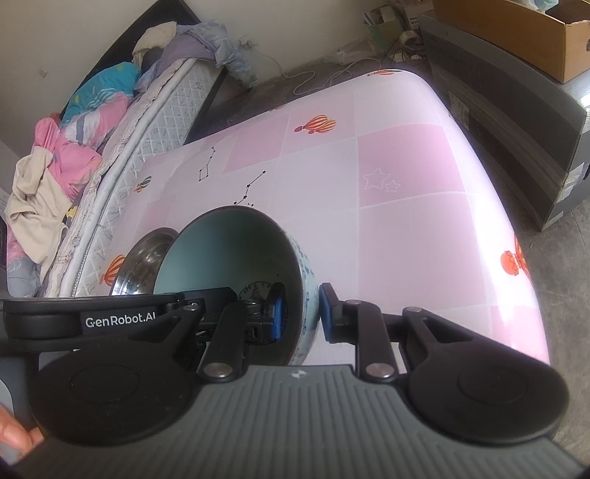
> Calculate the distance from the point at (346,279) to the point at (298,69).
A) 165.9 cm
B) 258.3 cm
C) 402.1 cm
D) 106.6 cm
A
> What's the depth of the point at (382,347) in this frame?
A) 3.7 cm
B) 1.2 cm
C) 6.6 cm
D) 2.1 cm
C
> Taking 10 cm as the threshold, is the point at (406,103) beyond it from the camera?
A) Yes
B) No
A
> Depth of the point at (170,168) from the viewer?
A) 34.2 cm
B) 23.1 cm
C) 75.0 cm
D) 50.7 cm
D
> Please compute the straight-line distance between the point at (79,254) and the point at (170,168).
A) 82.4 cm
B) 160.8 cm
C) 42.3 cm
C
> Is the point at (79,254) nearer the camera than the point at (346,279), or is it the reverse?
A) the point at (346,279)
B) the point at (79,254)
A
